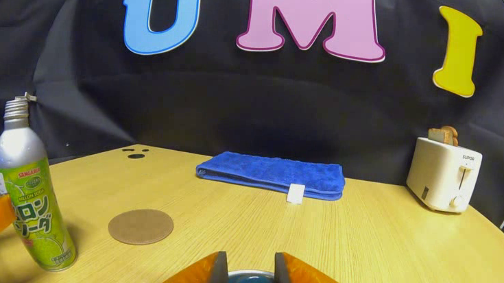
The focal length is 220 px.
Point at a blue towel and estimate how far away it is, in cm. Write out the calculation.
Pixel: (270, 173)
Edges: (197, 166), (344, 183)
Size in pixels = √((344 − 197)² + (183 − 166)²) = 148 px
Actual size ≈ 37.8 cm
Depth = focal length × actual size / size in pixels = 220 × 37.8 / 148 = 56.2 cm
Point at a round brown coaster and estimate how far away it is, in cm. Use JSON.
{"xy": [139, 226], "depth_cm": 28.1}
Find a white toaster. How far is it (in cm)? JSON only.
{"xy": [432, 169], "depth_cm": 39.2}
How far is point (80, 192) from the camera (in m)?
0.350
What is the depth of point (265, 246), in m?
0.280
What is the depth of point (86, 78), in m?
0.667
